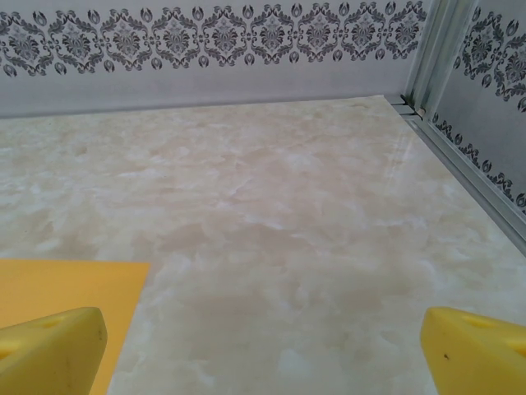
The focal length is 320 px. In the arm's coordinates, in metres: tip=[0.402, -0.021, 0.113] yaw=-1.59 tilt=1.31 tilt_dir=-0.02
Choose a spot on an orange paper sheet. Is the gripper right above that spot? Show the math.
Orange paper sheet: at (37, 288)
Going straight down, the gripper lands: below the picture
Gap right in the picture ≈ -0.146 m
Gap up in the picture ≈ 0.074 m
Picture right, in the arm's axes = (cos(yaw), sin(yaw)) = (cos(-1.59), sin(-1.59)) = (-0.019, -1.000)
Picture up, in the arm's axes = (-sin(yaw), cos(yaw)) = (1.000, -0.019)
Move = gap right · picture right + gap up · picture up = -0.146 · (-0.019, -1.000) + 0.074 · (1.000, -0.019) = (0.077, 0.145) m
Goal = tip + move = (0.402, -0.021) + (0.077, 0.145) = (0.479, 0.124) m
Length of the move = √(0.077² + 0.145²) = 0.164 m
Lined up (within 0.02 m)? 0.164 ≥ 0.02, so no
